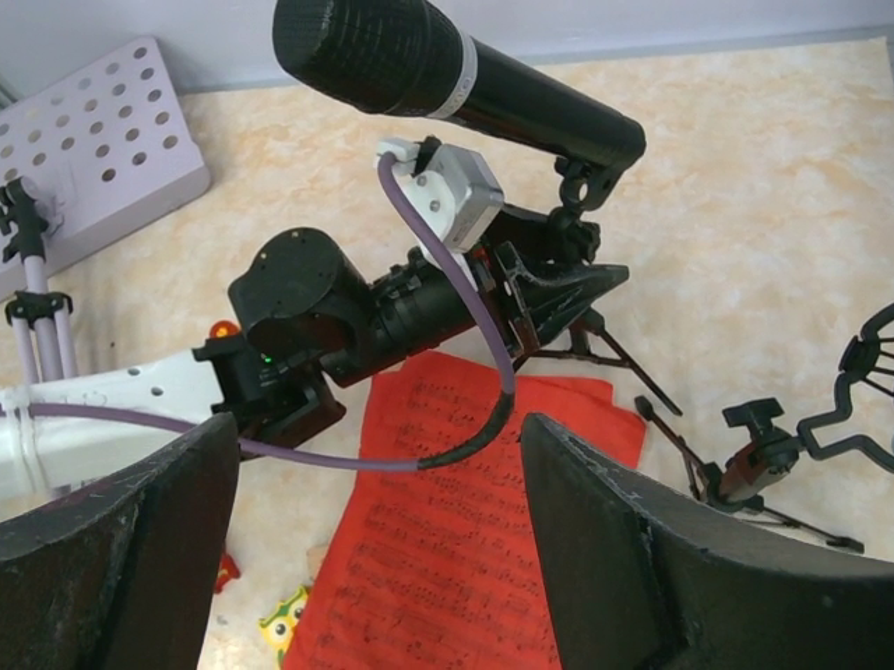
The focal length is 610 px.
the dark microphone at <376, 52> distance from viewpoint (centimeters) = 20.2
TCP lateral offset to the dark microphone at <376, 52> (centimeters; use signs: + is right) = -0.2
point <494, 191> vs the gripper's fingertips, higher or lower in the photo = higher
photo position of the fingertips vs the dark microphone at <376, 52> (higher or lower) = lower
